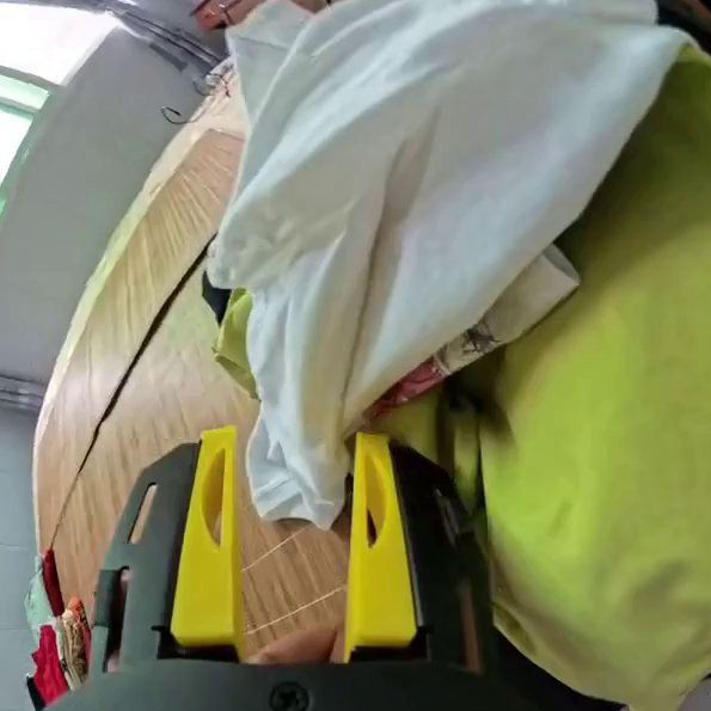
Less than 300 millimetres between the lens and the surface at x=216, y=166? No.
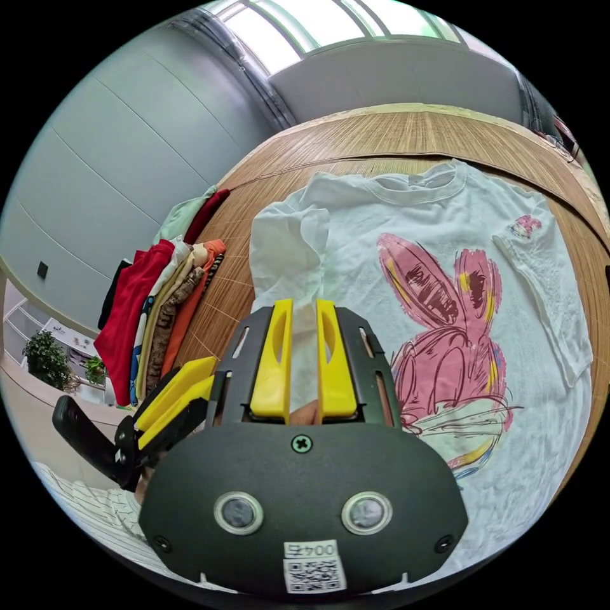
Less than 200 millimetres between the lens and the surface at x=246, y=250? No.
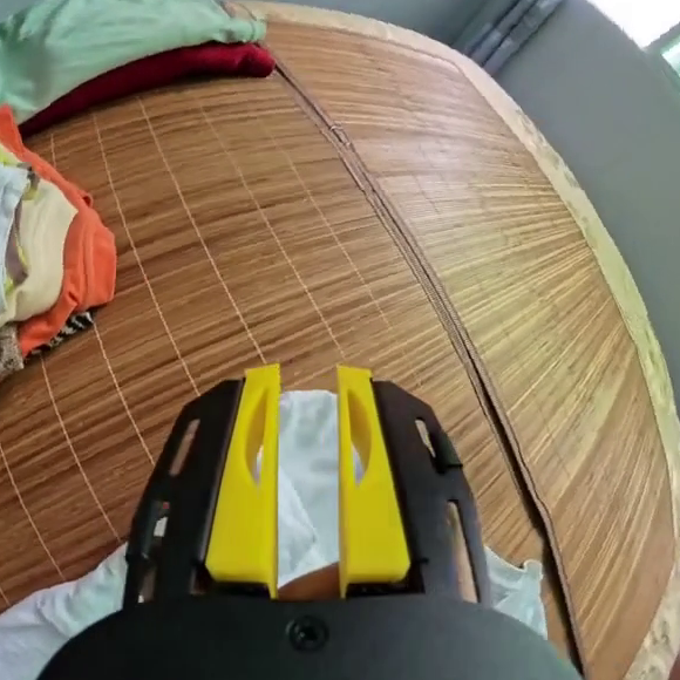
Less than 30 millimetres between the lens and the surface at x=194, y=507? No.
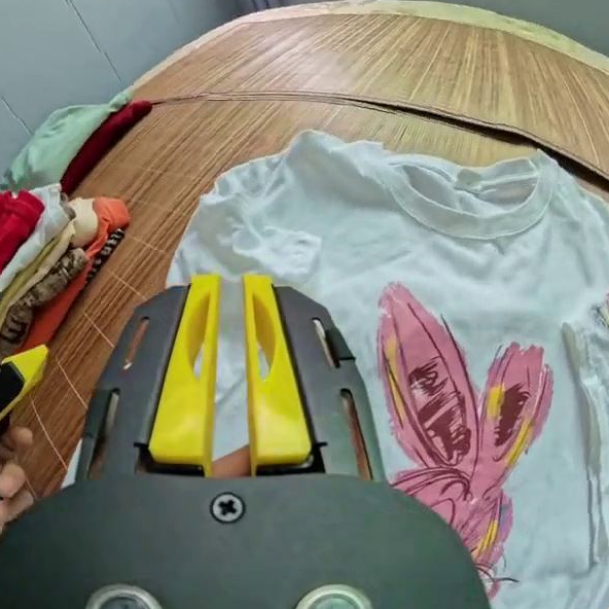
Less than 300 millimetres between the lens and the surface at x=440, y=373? Yes.
